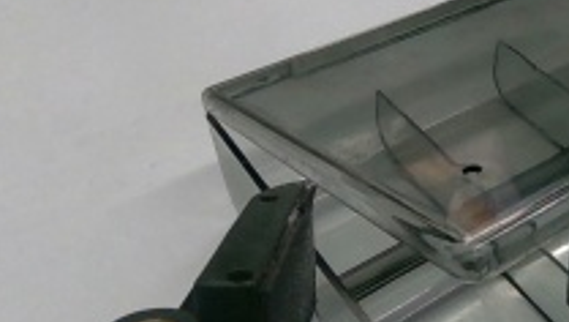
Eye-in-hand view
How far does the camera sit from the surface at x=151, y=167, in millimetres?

approx. 234 millimetres

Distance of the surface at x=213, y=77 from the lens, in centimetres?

approx. 26.9 centimetres

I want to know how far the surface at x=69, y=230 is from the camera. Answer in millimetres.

approx. 215 millimetres

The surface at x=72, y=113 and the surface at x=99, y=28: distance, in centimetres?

approx. 6.1 centimetres

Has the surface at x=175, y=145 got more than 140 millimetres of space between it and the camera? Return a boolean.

true

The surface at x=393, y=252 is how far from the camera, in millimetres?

approx. 167 millimetres

